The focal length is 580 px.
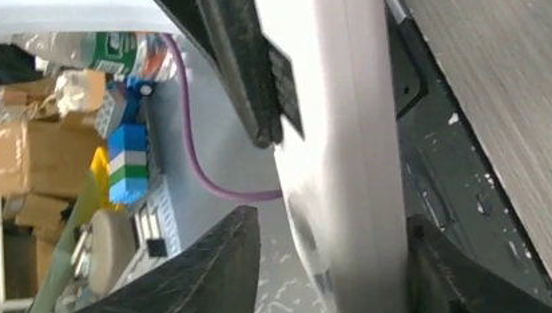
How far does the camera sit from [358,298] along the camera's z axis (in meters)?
0.112

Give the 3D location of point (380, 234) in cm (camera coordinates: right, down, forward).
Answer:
(2.0, 1.5, 10.6)

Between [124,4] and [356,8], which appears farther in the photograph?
[124,4]

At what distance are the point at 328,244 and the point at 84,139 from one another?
339.2cm

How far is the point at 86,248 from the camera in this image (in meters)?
2.630

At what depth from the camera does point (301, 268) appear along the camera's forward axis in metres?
0.567

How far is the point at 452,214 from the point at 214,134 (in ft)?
1.242

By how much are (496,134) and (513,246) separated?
0.257ft

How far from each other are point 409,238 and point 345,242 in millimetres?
16

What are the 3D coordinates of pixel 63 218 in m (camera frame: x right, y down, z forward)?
(-1.183, 0.350, 3.406)

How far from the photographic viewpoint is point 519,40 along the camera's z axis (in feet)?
1.243

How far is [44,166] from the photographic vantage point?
124.77 inches

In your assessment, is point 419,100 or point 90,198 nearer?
point 419,100

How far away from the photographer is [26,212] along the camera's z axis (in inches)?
130.63

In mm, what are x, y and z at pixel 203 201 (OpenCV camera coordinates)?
(-88, 56, 740)

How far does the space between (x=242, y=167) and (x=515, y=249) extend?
14.11 inches

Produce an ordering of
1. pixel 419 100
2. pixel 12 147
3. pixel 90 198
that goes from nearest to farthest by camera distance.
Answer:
pixel 419 100 < pixel 90 198 < pixel 12 147

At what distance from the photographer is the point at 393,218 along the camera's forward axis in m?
0.106

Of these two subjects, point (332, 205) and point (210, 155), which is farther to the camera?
point (210, 155)

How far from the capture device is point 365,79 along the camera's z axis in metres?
0.094

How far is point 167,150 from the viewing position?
32.99 inches

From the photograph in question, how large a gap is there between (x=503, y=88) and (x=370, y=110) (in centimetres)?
32.7

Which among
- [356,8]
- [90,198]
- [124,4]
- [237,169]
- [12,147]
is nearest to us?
[356,8]
